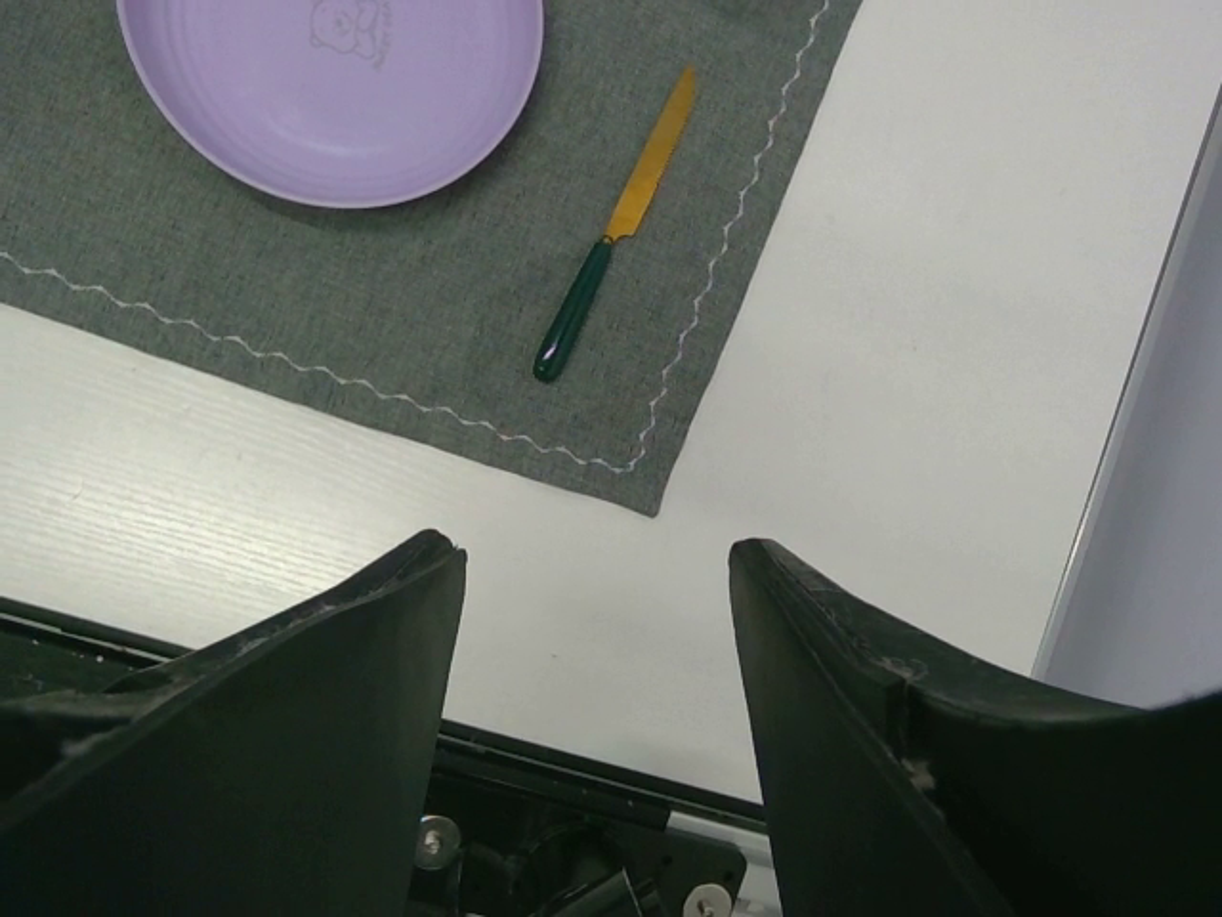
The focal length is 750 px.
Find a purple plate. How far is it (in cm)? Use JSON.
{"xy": [333, 104], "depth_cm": 38.3}
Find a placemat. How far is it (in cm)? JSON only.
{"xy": [396, 319], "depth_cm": 39.6}
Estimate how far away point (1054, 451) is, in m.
0.472
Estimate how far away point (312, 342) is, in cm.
38.8
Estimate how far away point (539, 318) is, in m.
0.409
